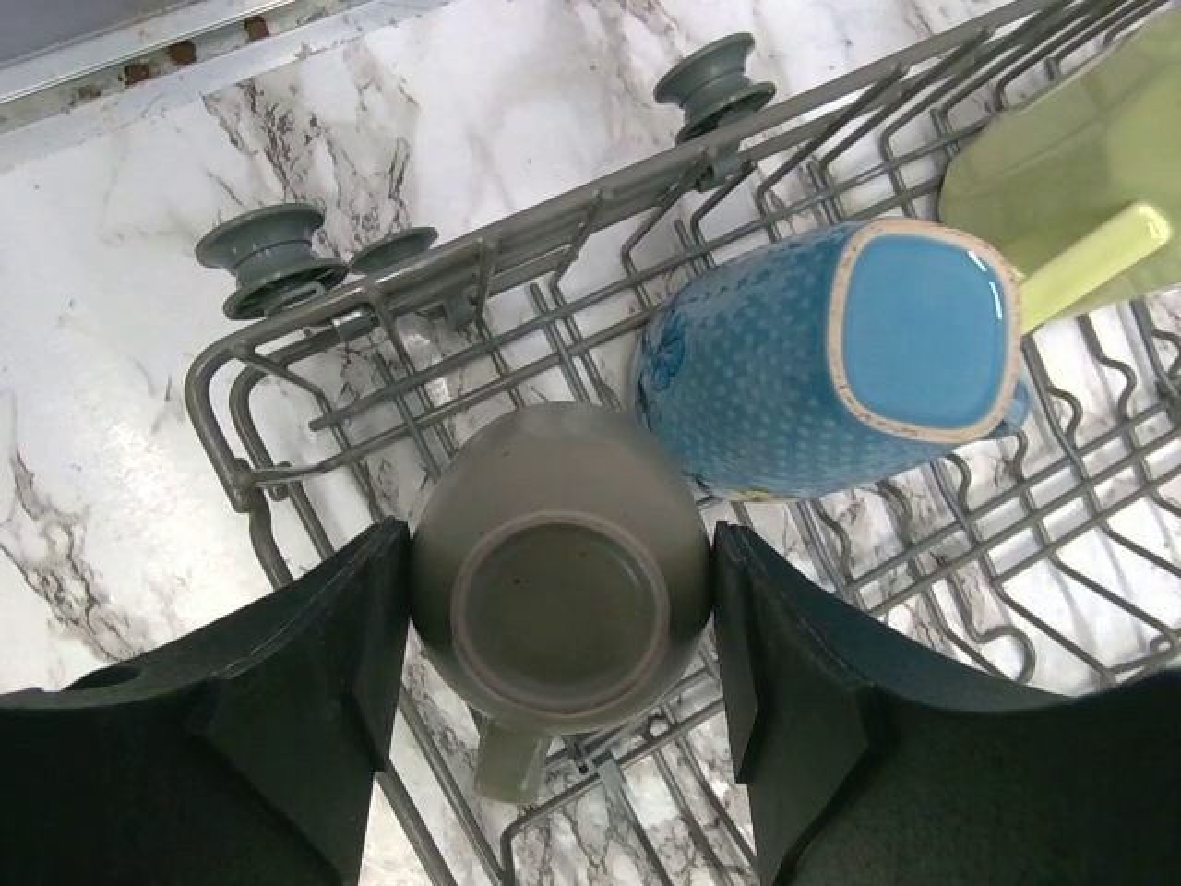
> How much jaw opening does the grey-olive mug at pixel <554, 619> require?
about 0.057 m
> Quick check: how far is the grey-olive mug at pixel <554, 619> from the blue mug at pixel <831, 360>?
about 0.082 m
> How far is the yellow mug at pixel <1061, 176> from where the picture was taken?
about 0.221 m
